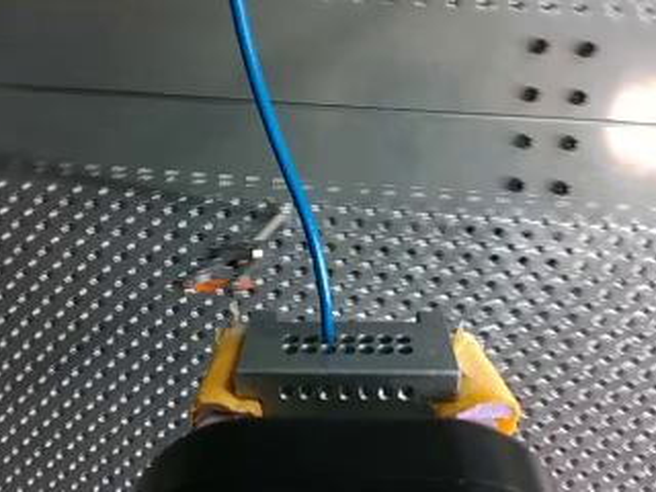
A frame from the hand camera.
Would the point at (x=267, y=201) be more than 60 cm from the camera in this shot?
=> no
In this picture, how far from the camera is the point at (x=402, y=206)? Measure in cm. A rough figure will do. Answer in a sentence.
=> It's roughly 44 cm from the lens.
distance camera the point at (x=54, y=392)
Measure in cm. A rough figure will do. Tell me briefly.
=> Close to 52 cm.
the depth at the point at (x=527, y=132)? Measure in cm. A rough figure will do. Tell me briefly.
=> Approximately 42 cm.
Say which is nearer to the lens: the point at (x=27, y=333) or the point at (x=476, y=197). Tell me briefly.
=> The point at (x=476, y=197), I think.
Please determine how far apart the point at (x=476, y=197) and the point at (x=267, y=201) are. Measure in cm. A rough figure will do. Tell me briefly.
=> About 15 cm.
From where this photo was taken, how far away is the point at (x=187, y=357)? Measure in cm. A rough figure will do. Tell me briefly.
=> 49 cm from the camera.
